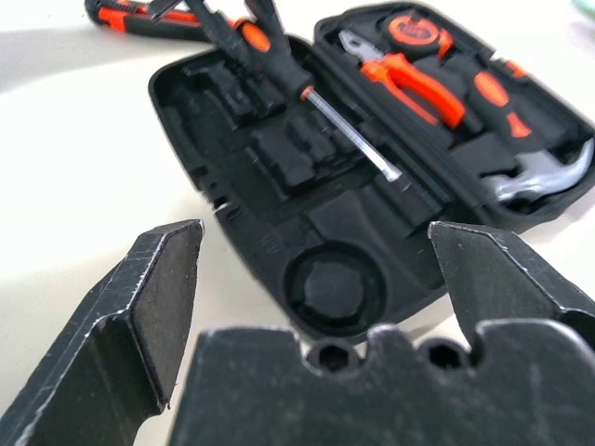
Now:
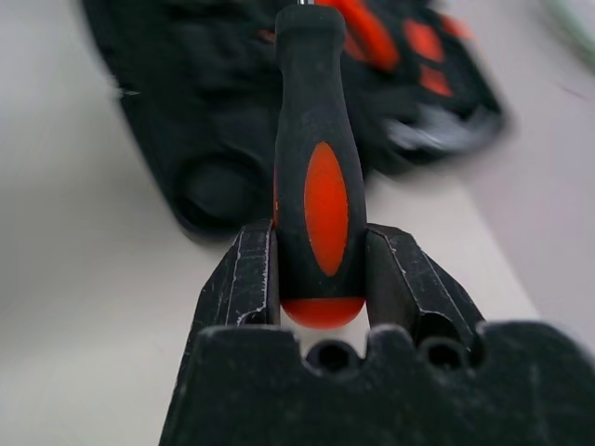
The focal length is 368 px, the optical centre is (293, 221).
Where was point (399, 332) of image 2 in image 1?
on the gripper
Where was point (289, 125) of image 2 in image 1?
moved
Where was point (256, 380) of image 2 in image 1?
on the gripper
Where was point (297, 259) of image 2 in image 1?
moved
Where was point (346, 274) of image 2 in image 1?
moved
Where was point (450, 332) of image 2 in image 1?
on the gripper
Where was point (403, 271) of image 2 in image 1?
on the gripper
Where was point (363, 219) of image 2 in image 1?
on the gripper
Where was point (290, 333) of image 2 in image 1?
on the gripper
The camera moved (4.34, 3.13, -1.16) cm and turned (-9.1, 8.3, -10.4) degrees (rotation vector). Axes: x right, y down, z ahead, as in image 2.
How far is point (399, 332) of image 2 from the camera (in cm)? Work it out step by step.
Same point in image 1: it moves with the camera, so can't triangulate
Estimated depth ≈ 6.2 cm
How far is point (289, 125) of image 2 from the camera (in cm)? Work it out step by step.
Same point in image 1: it moved, so can't triangulate
Estimated depth ≈ 9.9 cm
